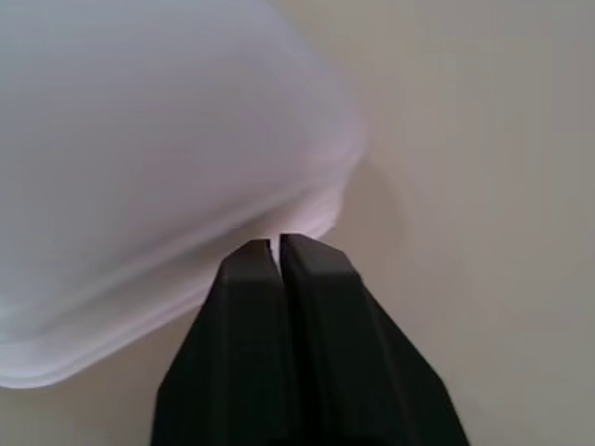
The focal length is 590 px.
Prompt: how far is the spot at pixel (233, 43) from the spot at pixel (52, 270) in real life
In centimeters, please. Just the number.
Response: 5.4

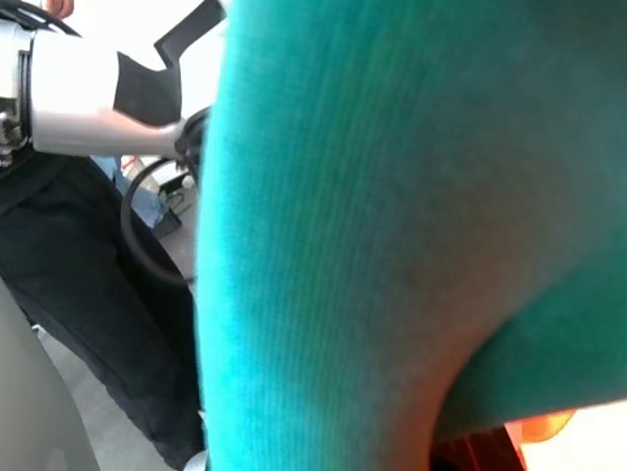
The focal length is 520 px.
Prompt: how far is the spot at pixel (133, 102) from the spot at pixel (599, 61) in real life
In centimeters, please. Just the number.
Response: 28.1

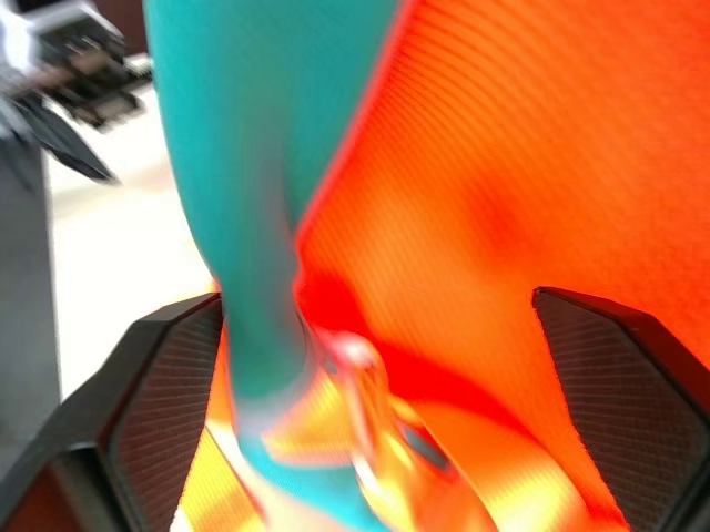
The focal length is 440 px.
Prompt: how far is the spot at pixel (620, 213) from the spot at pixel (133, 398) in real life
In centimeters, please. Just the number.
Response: 9.8

